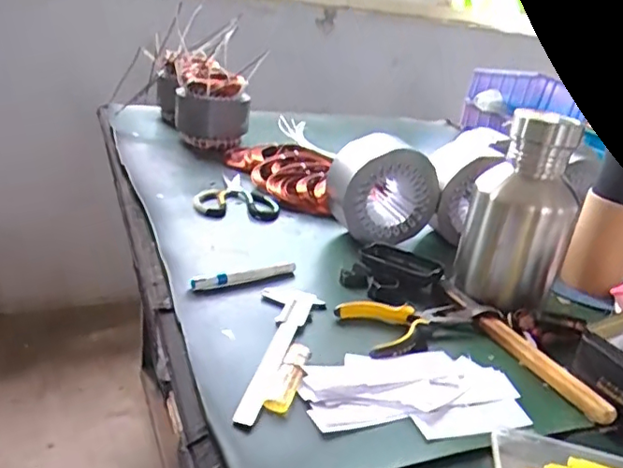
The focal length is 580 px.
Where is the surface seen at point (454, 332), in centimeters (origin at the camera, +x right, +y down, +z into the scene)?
(16.6, 11.5, 67.7)

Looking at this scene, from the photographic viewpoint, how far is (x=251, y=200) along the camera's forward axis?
0.950 meters

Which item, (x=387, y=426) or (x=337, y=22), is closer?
(x=387, y=426)

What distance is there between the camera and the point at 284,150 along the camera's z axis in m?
1.143

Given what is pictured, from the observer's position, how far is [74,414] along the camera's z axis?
58.40 inches

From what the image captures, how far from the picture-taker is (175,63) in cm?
117.6

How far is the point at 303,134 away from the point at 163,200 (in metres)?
0.650

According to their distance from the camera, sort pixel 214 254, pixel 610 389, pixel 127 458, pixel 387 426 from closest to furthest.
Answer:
1. pixel 387 426
2. pixel 610 389
3. pixel 214 254
4. pixel 127 458

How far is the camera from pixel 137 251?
30.15 inches

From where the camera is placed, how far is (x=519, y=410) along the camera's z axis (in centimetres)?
54.3

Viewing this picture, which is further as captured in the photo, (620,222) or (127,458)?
(127,458)

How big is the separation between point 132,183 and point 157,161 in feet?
0.439

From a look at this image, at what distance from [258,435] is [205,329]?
0.514 feet

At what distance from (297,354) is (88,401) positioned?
114.6cm

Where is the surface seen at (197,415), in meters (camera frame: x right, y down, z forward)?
(-0.094, 0.150, 0.483)

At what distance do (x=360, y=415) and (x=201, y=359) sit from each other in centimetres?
15.8

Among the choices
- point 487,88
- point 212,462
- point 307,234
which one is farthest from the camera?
point 487,88

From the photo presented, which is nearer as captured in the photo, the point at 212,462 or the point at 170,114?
the point at 212,462

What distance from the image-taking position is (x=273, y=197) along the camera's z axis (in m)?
0.983

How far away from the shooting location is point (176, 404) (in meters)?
0.507

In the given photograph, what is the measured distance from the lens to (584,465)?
0.478m

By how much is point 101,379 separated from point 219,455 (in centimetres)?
123.3

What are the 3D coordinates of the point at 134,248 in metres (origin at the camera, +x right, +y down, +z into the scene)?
(-0.239, 0.020, 0.782)
